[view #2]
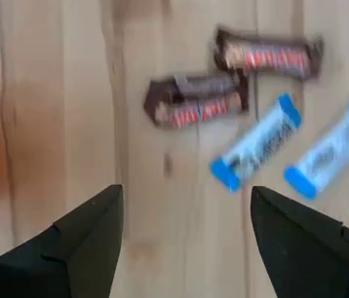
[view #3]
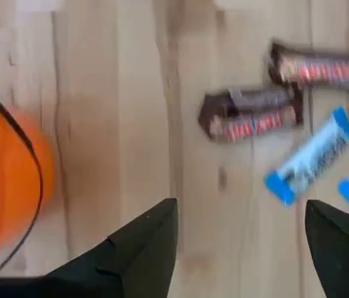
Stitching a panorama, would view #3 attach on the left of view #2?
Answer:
Yes.
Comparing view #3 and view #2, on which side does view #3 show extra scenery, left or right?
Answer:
Left.
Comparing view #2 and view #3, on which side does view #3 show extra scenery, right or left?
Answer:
Left.
